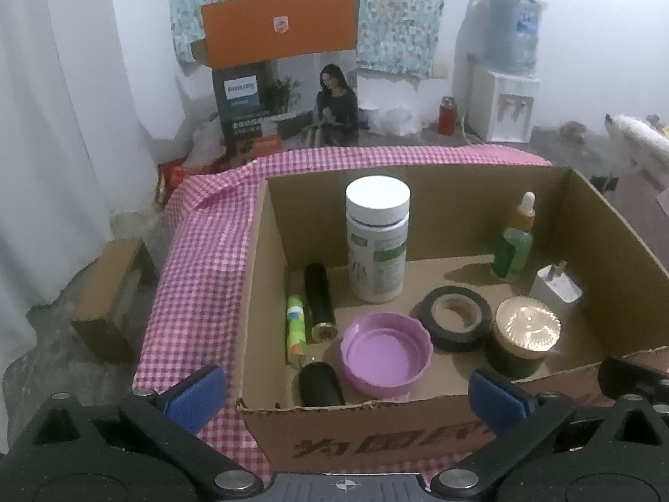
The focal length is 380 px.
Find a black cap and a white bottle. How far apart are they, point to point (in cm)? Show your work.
Black cap: pixel (320, 386), depth ≈ 27.1 cm
White bottle: pixel (377, 246), depth ≈ 30.1 cm
Difference in the image plane ≈ 11.4 cm
Depth difference = 30.1 − 27.1 = 3.0 cm
Straight-line distance = √(difference in the image plane² + depth difference²) = √(11.4² + 3.0²) = 11.8 cm
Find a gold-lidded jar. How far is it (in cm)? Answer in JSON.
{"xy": [525, 335], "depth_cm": 26.9}
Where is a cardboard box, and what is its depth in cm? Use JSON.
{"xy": [471, 433], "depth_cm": 21.6}
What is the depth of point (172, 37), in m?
1.29
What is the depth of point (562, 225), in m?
0.34
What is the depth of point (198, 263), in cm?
39.3
